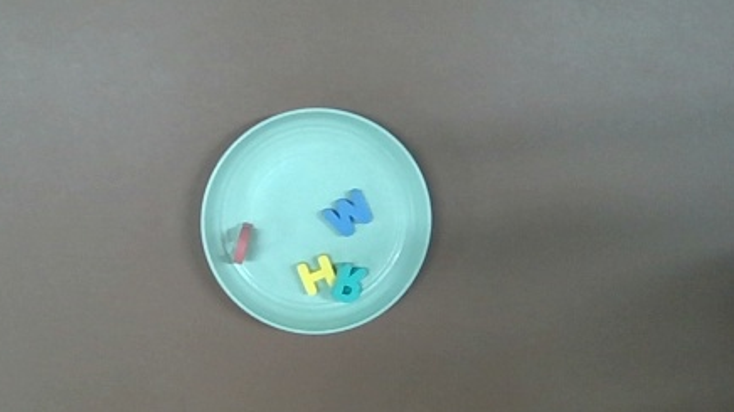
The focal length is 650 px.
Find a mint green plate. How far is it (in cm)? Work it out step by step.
Location: (298, 160)
Edge pixels: (201, 221), (430, 221)
Apparent span = 430 - 201 = 229 px
Actual span ~ 19.9 cm
Depth = focal length * actual span / apparent span = 650 * 19.9 / 229 = 56.5 cm
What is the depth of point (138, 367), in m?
0.615
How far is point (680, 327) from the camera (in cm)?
61.3
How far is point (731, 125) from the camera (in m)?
0.582
